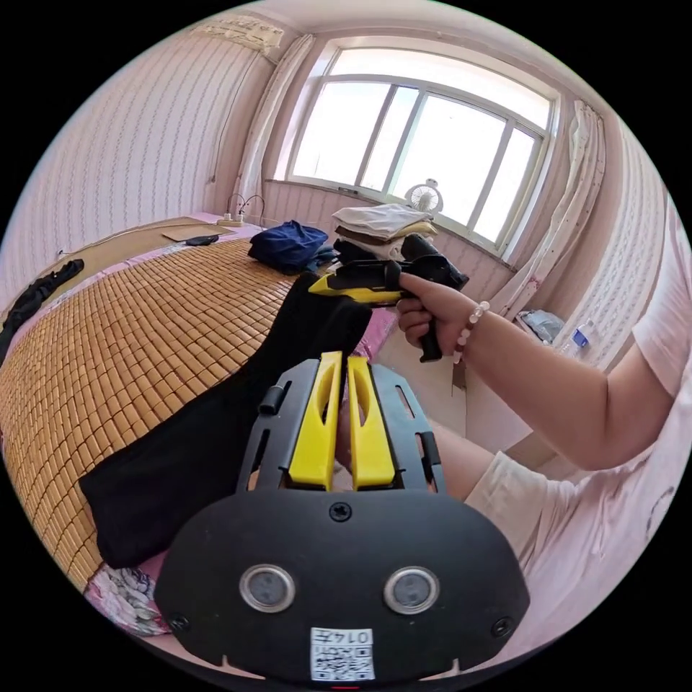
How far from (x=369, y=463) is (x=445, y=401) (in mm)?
1515

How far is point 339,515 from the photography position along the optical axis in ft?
0.161

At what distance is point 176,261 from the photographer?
2.123 ft

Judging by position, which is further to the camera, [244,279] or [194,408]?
[244,279]

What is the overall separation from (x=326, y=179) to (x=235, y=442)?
2206 millimetres

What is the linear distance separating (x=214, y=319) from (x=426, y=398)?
1.316m

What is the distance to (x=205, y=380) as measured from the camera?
336 millimetres

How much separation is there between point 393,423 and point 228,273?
0.837m

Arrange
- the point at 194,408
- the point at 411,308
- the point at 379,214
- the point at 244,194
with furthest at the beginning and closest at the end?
the point at 244,194
the point at 379,214
the point at 194,408
the point at 411,308

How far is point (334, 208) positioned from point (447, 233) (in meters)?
1.029

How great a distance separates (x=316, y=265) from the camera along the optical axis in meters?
0.901

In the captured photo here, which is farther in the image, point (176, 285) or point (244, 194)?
point (244, 194)

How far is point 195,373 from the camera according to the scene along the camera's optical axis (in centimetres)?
33.8

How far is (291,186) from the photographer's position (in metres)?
1.585

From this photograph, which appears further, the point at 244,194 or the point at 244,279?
the point at 244,194

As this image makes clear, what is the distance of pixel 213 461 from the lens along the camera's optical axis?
24.1 centimetres

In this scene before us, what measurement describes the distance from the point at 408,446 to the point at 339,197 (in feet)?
6.685

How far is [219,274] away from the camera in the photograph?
2.138 feet

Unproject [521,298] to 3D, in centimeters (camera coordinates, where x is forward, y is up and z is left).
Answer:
(117.0, 40.9, -132.0)

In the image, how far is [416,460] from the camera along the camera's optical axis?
0.212 feet

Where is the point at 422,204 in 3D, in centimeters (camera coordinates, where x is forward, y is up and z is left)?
(131.8, 119.9, -60.2)

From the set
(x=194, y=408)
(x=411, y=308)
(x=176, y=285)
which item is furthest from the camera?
(x=176, y=285)

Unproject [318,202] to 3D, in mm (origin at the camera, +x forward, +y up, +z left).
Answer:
(1611, 1424, 280)
